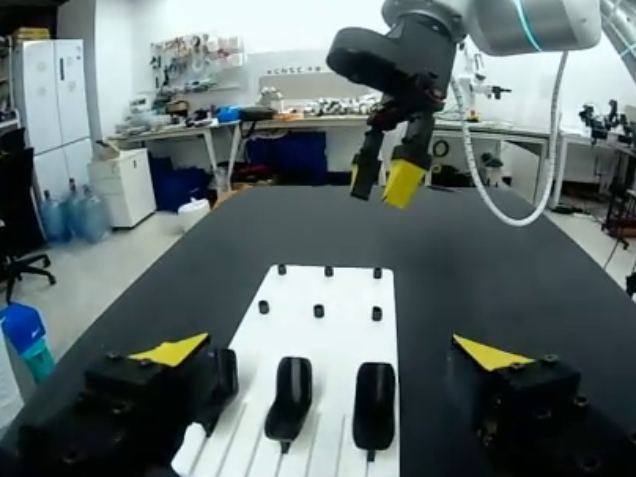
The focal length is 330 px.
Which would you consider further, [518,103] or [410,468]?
[518,103]

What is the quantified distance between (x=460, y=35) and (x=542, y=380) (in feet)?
1.103

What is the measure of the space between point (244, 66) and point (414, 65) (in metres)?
3.173

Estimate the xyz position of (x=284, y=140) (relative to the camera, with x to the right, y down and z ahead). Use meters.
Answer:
(-0.296, -0.835, 2.761)

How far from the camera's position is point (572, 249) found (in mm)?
439

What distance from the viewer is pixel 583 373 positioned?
8.84 inches

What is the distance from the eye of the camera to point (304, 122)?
99.21 inches

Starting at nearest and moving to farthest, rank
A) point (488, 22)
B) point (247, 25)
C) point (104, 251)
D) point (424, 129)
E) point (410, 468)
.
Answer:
point (410, 468) → point (424, 129) → point (488, 22) → point (104, 251) → point (247, 25)

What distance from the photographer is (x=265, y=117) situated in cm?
256.8

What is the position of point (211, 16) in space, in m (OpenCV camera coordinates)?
(-1.138, -2.265, 2.748)

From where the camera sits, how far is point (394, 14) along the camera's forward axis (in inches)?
10.85

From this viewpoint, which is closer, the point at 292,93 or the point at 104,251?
the point at 104,251

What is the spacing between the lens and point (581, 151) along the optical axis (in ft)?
8.572

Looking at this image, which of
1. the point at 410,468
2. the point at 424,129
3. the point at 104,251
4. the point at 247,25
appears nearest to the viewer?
the point at 410,468

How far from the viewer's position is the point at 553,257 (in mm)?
424

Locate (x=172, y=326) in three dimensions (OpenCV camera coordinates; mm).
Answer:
(-165, 101, 343)

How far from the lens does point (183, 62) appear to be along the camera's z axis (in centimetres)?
296.3

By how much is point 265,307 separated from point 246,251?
0.574 ft

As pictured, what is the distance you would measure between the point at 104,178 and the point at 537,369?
2936mm

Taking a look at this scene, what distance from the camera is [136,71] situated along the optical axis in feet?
10.155

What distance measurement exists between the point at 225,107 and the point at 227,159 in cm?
54.1

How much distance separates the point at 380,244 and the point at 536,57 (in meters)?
3.213

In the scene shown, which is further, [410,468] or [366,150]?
[366,150]
